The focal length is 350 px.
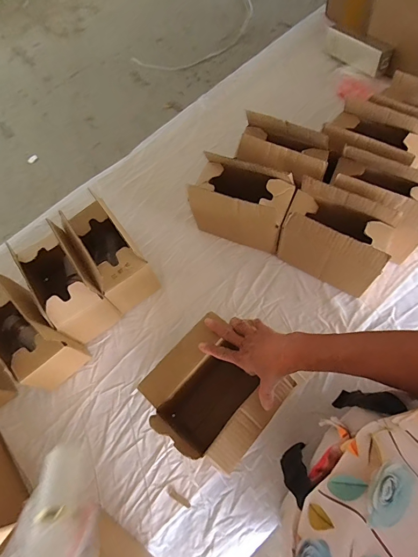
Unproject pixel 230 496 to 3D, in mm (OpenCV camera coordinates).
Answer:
(35, 359, 577)

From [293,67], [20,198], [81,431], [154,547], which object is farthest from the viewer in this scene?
[20,198]

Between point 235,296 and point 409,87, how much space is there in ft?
1.80

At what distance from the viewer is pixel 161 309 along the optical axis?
2.315 ft

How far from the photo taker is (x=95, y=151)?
1951 mm

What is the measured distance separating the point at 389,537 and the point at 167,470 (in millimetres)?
455

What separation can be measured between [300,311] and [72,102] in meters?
2.15

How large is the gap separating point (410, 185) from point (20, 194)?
1.80 m

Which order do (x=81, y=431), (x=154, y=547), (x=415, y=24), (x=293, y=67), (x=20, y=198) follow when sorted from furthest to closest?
(x=20, y=198)
(x=293, y=67)
(x=415, y=24)
(x=81, y=431)
(x=154, y=547)

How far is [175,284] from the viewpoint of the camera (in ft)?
2.38

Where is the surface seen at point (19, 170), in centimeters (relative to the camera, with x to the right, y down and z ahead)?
(-102.5, -58.6, 189.3)

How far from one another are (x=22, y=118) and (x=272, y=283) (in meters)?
2.13

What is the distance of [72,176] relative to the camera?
1.85 metres

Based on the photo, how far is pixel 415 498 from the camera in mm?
218

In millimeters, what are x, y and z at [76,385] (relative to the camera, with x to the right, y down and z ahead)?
(-254, 204, 668)

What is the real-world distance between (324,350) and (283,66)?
936 mm

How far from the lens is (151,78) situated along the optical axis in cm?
221.2

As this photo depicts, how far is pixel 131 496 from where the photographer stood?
587mm

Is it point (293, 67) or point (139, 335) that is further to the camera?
point (293, 67)

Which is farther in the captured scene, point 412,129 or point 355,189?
point 412,129

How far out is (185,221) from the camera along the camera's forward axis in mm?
781

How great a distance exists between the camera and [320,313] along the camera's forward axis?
669mm

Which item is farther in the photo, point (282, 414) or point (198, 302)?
point (198, 302)
